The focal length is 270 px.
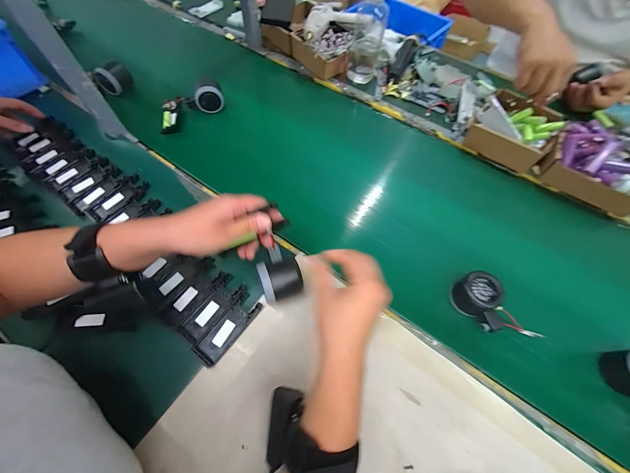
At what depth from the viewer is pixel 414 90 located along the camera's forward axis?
66.6 cm

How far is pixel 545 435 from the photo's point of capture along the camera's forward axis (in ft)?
1.114

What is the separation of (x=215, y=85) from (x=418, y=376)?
67.7 centimetres

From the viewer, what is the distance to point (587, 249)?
20.75 inches

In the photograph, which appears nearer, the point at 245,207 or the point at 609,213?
the point at 245,207

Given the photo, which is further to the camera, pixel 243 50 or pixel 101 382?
pixel 243 50

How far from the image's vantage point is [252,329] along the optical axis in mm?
383

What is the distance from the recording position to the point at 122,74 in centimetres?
63.4

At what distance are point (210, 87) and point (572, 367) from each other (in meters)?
0.830

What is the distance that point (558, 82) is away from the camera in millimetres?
506

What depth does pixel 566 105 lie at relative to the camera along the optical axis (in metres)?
0.688

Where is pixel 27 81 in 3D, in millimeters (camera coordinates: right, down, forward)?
(-662, -358, 619)

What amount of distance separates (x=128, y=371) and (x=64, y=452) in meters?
0.174

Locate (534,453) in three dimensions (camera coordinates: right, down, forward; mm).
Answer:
(268, 265, 329)

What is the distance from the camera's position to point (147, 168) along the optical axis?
0.520 m

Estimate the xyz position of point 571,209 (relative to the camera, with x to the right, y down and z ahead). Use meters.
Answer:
(0.517, -0.055, 0.542)

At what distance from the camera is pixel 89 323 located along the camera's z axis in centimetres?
37.8

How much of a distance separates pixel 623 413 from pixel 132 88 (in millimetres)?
1099

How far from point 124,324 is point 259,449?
249 mm

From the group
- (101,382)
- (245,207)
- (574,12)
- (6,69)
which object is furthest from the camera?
(574,12)

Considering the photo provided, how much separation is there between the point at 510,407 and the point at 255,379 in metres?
0.335

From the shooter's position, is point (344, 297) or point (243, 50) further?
point (243, 50)

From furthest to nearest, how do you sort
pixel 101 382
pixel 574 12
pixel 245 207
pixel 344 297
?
pixel 574 12
pixel 101 382
pixel 245 207
pixel 344 297
